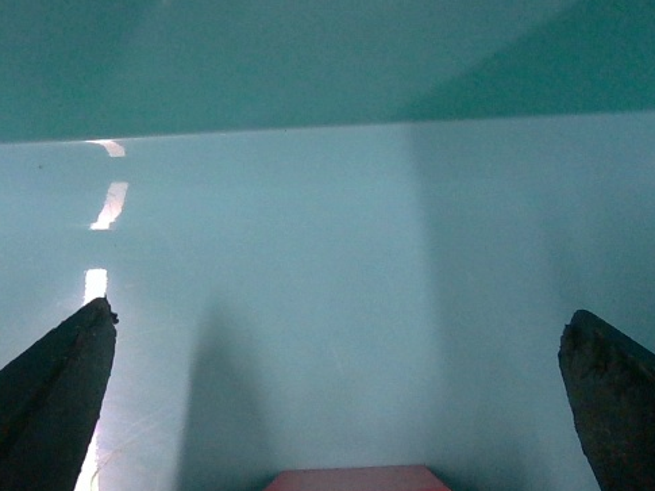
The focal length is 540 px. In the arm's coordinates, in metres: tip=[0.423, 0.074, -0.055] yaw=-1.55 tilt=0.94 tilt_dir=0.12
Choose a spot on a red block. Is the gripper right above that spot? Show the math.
Red block: at (353, 484)
Where the gripper would land: (341, 336)
Gap right in the image ≈ 0.002 m
Gap up in the image ≈ -0.028 m
Image right, in the arm's axes = (cos(yaw), sin(yaw)) = (cos(-1.55), sin(-1.55)) = (0.021, -1.000)
Image up, in the arm's axes = (-sin(yaw), cos(yaw)) = (1.000, 0.021)
Move = gap right × image right + gap up × image up = 0.002 × (0.021, -1.000) + (-0.028) × (1.000, 0.021) = (-0.028, -0.003) m
New position = tip + move = (0.423, 0.074) + (-0.028, -0.003) = (0.395, 0.071) m
Length of the move = √((-0.028)² + (-0.003)²) = 0.028 m
Lined up (within 0.02 m)? 0.028 ≥ 0.02, so no
